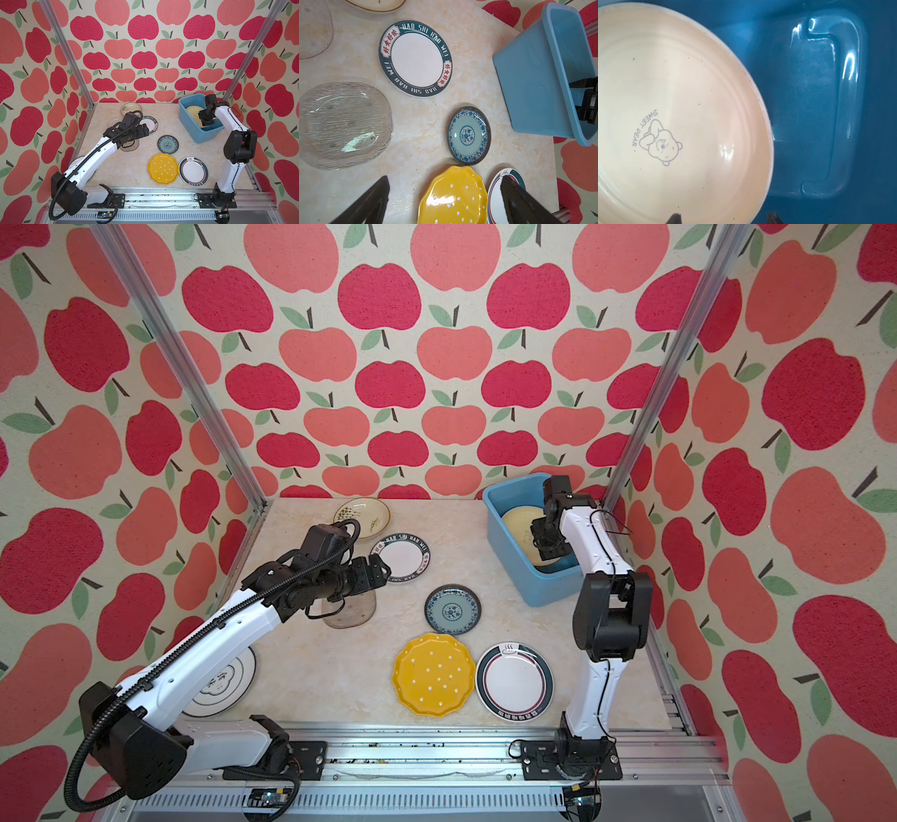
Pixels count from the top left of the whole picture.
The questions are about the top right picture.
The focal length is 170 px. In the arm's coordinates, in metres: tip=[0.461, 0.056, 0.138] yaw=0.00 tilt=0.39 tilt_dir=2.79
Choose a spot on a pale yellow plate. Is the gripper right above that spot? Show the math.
Pale yellow plate: at (655, 116)
Spot straight below the gripper: (744, 168)
Offset right in the picture ~ -0.087 m
Offset up in the picture ~ 0.033 m
Picture right, in the arm's axes = (cos(yaw), sin(yaw)) = (cos(0.00), sin(0.00)) = (1.000, 0.000)
Picture up, in the arm's axes = (-sin(yaw), cos(yaw)) = (0.000, 1.000)
Move = offset right * picture right + offset up * picture up = -0.087 * (1.000, 0.000) + 0.033 * (0.000, 1.000) = (-0.087, 0.033) m
New position = tip + move = (0.461, 0.056) + (-0.087, 0.033) = (0.374, 0.089) m
Length of the move = sqrt((-0.087)**2 + 0.033**2) = 0.093 m
Lined up (within 0.02 m)? 0.093 >= 0.02, so no
